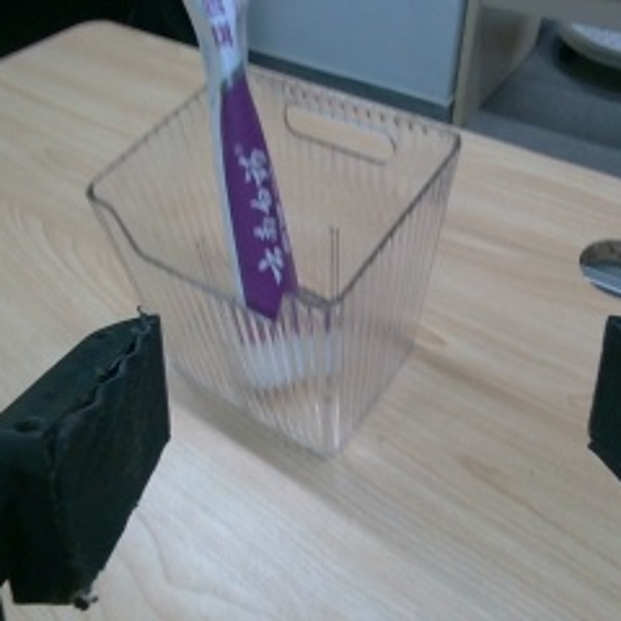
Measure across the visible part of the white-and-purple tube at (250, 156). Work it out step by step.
Real size: about 1.9 cm
Endpoints: (219, 162), (267, 153)
Size in the image = sqrt((267 - 219)^2 + (162 - 153)^2) = 49 px
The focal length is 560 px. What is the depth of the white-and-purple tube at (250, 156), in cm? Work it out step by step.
Distance from the camera = focal length * real size / size in the image = 560 * 1.9 / 49 = 21.7 cm
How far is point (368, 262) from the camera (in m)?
0.17
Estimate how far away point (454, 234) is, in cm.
34.0
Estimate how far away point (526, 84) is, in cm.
166.3
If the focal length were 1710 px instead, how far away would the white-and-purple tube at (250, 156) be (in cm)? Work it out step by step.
Distance from the camera = focal length * real size / size in the image = 1710 * 1.9 / 49 = 66.3 cm
